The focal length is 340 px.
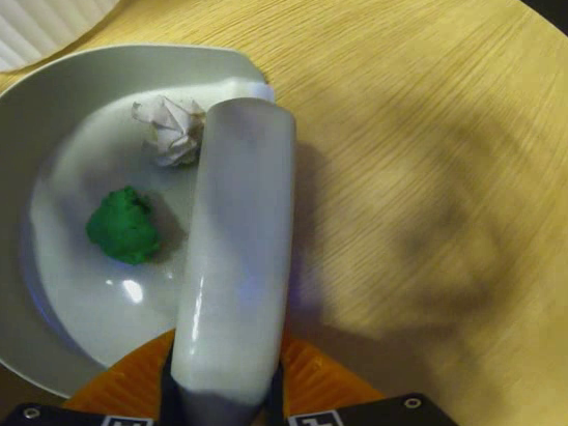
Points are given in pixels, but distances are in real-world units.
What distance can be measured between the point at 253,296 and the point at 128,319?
10.6cm

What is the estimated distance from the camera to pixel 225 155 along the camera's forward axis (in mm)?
116

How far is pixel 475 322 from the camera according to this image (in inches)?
6.80

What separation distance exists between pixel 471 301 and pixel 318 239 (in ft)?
0.360

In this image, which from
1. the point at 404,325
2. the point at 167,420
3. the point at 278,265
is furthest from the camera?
the point at 404,325

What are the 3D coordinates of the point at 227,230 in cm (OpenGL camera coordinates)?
(-1.9, -0.7, -11.1)

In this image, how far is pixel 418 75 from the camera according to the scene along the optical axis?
210 mm

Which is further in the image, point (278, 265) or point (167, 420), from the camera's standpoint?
point (278, 265)

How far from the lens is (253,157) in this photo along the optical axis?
11.8 cm

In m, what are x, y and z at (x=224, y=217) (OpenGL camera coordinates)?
(-0.020, -0.002, -0.112)

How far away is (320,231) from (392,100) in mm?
112

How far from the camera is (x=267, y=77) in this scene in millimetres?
208

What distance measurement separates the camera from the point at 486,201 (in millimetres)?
190

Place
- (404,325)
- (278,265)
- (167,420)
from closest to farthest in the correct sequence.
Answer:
(167,420)
(278,265)
(404,325)

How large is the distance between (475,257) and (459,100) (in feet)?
0.405

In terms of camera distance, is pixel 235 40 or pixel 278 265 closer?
pixel 278 265

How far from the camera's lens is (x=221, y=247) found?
110mm

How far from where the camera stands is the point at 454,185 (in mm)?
191

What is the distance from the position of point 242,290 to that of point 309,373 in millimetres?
45

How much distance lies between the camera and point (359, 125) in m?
0.198

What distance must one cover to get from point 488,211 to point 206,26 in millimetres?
259

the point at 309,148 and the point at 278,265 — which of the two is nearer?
the point at 278,265

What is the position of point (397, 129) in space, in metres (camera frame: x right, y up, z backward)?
(0.075, 0.058, -0.198)
